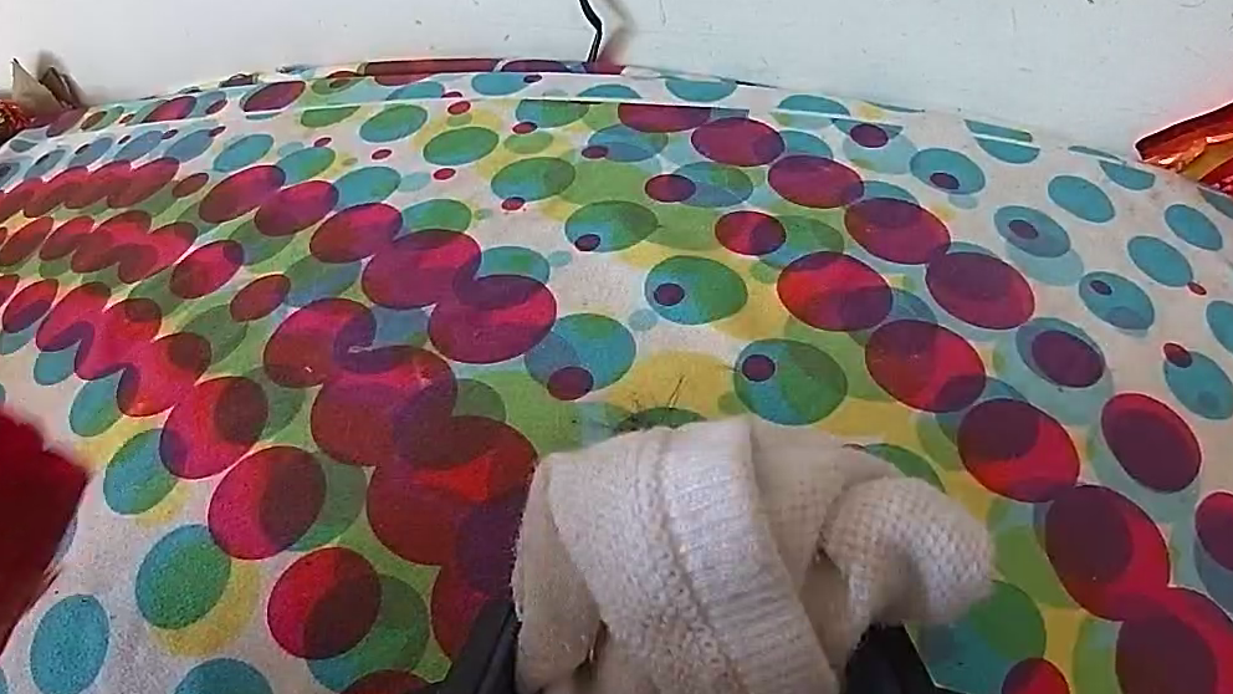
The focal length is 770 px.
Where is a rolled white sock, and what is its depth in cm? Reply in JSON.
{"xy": [728, 571], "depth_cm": 8.9}
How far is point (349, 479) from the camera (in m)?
0.147
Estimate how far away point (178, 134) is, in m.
0.244
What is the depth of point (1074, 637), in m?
0.127
